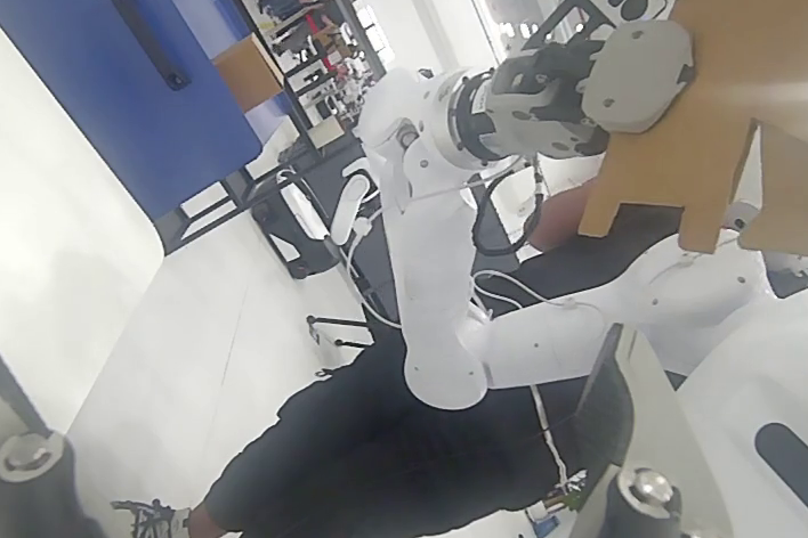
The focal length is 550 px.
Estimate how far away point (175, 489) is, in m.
1.568
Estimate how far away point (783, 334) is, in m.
0.354
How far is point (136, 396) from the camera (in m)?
1.609
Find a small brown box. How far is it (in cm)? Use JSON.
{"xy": [245, 64], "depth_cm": 79.1}
